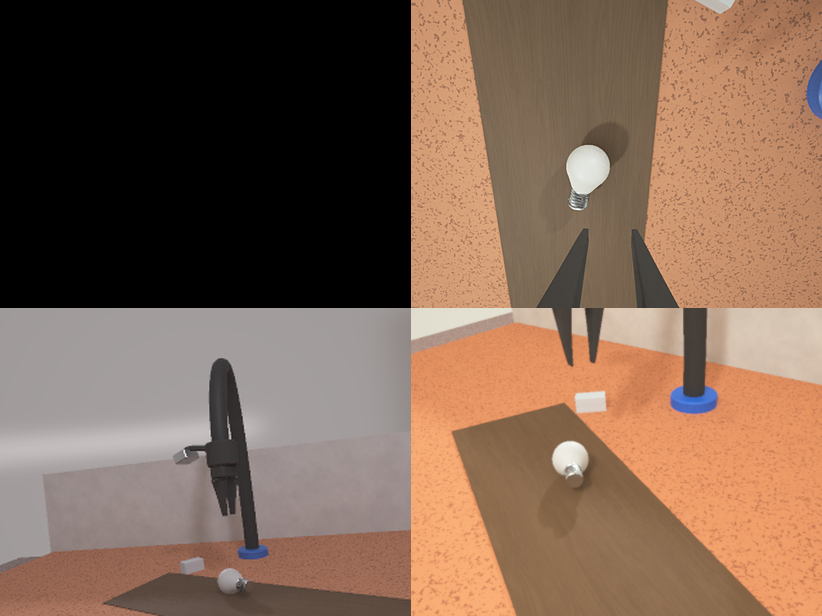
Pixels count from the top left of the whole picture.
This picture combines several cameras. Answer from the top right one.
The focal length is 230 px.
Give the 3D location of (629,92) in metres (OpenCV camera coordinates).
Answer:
(0.015, -0.074, 0.284)

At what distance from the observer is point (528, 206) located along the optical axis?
0.35 meters

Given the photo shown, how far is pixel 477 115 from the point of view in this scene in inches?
12.06

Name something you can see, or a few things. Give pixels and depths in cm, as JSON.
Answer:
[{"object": "bulb", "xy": [586, 173], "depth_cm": 26.5}]

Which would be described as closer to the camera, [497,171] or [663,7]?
[663,7]

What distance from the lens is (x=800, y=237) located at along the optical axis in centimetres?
34.2

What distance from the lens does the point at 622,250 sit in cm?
36.5

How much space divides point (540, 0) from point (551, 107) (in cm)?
11.5

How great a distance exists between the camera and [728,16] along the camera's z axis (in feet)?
0.83

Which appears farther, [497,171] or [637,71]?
[497,171]

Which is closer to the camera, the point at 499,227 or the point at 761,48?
the point at 761,48

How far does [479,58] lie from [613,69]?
16.0 cm

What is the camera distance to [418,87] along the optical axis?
29.7 centimetres

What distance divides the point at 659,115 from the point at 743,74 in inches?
4.14

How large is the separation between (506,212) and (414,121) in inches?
6.81

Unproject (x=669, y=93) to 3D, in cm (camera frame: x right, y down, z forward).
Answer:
(6.3, -7.3, 28.4)

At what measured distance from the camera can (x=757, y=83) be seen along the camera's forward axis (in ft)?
0.90

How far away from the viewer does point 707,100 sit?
28.4cm
